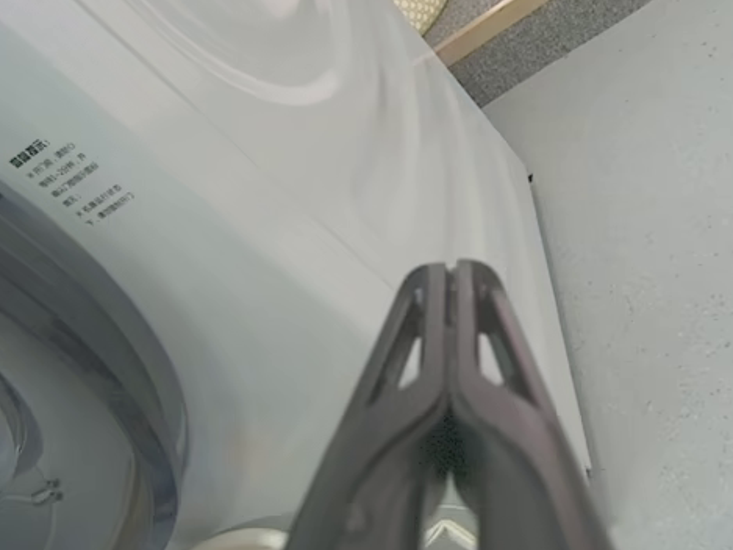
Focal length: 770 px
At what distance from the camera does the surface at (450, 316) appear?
Somewhere near 10 centimetres.

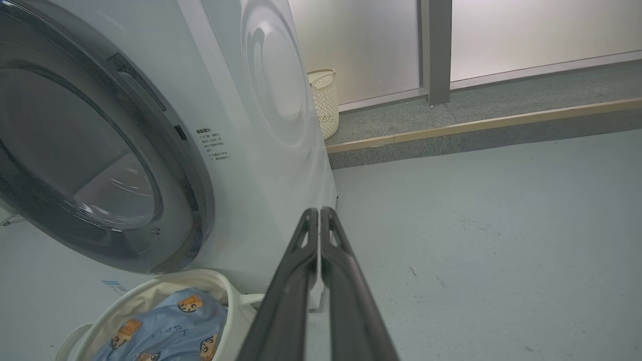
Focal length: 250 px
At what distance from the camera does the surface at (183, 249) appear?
Somewhere near 43 centimetres.

